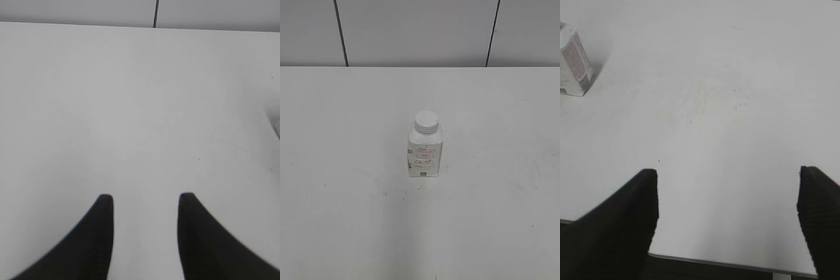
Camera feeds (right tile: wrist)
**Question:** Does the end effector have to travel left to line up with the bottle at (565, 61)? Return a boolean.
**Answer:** True

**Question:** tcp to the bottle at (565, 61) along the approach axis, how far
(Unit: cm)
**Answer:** About 28.4cm

